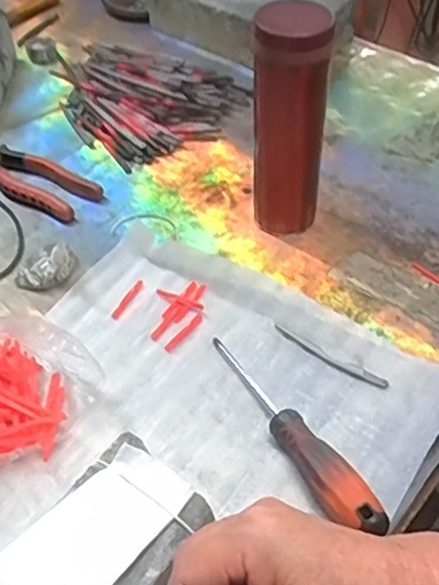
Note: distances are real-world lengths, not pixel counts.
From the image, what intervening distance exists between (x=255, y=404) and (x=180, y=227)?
0.224m

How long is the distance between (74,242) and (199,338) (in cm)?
17.5

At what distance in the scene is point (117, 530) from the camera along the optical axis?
35.8cm

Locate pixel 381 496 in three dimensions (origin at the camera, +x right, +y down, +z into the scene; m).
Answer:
(0.109, 0.137, 0.405)

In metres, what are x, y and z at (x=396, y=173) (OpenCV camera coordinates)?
(0.185, -0.120, 0.672)

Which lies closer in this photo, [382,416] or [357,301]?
[382,416]

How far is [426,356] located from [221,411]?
0.170m

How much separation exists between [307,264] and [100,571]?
1.065 feet

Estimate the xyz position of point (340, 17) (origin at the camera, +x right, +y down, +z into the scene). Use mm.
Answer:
(155, -341, 844)

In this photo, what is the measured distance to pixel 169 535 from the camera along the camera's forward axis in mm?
361

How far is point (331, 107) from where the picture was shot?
77.1cm

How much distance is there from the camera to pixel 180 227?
624 millimetres

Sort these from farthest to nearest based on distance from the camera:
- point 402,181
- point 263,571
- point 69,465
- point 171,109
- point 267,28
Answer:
point 171,109, point 402,181, point 267,28, point 69,465, point 263,571

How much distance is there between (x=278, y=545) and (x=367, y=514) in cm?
15.6

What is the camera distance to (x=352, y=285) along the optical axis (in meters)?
0.556

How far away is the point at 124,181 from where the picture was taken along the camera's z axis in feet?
2.217

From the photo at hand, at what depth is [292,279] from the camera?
563mm

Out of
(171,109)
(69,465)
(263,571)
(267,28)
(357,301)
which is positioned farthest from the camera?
(171,109)

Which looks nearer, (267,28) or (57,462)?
(57,462)

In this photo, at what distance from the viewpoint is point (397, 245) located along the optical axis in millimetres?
594

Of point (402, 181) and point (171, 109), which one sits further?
point (171, 109)

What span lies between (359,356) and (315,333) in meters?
0.040

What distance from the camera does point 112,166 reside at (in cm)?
69.5
